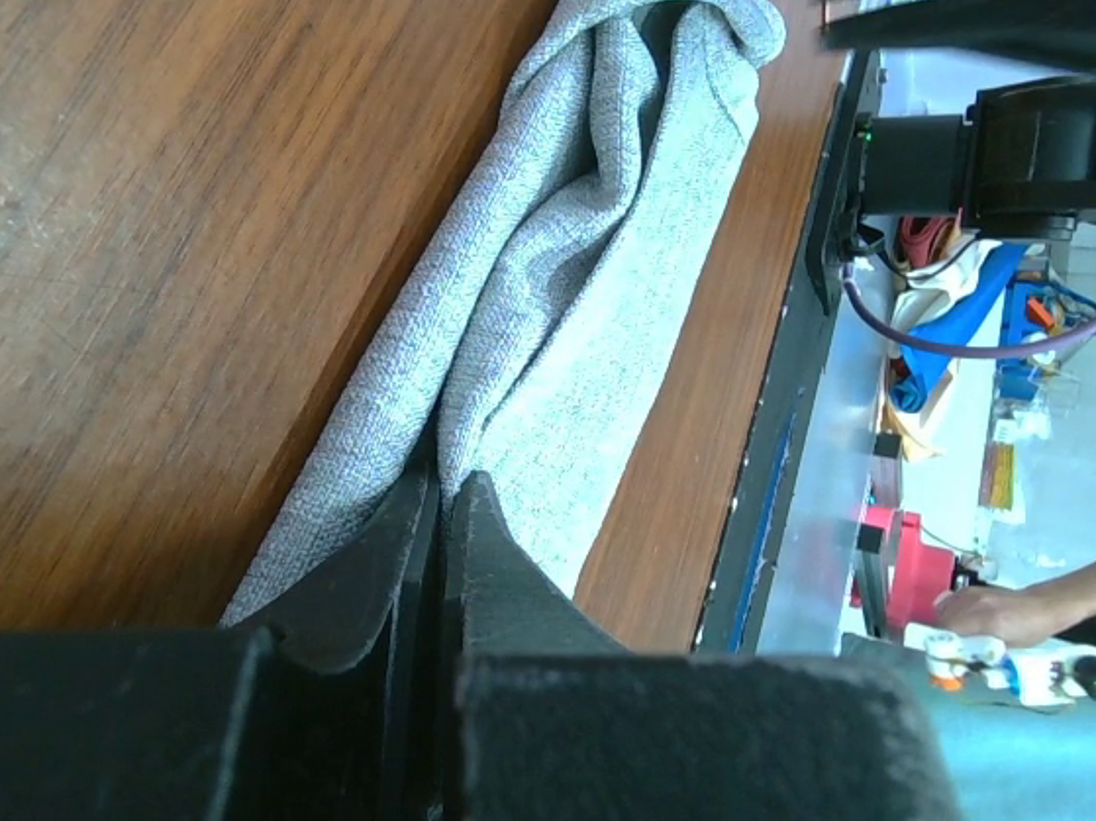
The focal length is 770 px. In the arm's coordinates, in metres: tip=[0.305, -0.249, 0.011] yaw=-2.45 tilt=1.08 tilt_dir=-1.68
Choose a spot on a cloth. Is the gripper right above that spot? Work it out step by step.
Cloth: at (614, 214)
Spot straight below the gripper: (413, 474)
Offset right in the image ≈ 0.030 m
Offset up in the image ≈ 0.052 m
Image right, in the arm's axes = (cos(yaw), sin(yaw)) = (cos(-2.45), sin(-2.45)) = (-0.770, -0.638)
Image up, in the arm's axes = (-sin(yaw), cos(yaw)) = (0.638, -0.770)
Move = offset right * image right + offset up * image up = 0.030 * (-0.770, -0.638) + 0.052 * (0.638, -0.770) = (0.010, -0.059) m
Target = tip + move = (0.305, -0.249) + (0.010, -0.059) = (0.315, -0.308) m
Distance to move = sqrt(0.010^2 + (-0.059)^2) = 0.060 m
Lined up (within 0.02 m)? 0.060 >= 0.02, so no
